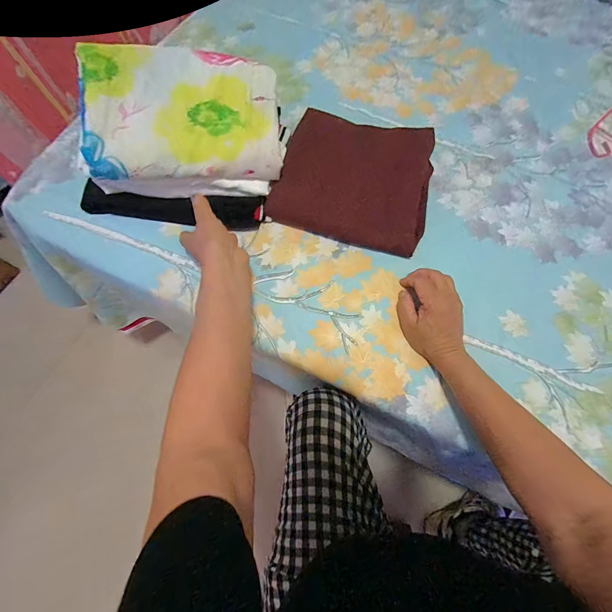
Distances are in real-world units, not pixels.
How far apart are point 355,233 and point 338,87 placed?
0.336m

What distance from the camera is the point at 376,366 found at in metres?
0.402

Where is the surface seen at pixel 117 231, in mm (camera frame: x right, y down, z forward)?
(-285, -112, 445)

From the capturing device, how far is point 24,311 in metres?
1.039

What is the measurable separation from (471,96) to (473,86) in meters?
0.026

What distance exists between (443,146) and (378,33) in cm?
31.9

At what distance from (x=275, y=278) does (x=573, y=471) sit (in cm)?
38.4

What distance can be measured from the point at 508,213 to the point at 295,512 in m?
0.564

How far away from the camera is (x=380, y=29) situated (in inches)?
25.07

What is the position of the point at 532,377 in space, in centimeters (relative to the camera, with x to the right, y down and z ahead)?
(30.6, 9.7, 39.7)

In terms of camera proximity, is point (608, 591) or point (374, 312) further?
point (374, 312)

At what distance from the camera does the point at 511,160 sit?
538mm

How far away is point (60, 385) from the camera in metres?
1.183

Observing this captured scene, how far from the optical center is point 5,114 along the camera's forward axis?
80.0 cm

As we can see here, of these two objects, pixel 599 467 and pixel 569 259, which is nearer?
pixel 599 467

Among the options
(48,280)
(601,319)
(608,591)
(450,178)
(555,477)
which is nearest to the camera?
(608,591)

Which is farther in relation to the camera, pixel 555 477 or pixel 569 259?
pixel 569 259

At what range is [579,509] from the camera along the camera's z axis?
0.833ft

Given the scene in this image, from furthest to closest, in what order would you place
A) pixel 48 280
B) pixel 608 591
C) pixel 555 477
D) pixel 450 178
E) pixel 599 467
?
pixel 48 280
pixel 450 178
pixel 599 467
pixel 555 477
pixel 608 591

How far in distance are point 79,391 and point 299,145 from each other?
146.0 cm

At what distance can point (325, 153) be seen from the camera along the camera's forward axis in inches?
18.51

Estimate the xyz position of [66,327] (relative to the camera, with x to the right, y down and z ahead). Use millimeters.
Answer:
(-963, 87, 1186)

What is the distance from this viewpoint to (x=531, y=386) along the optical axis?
39.6cm
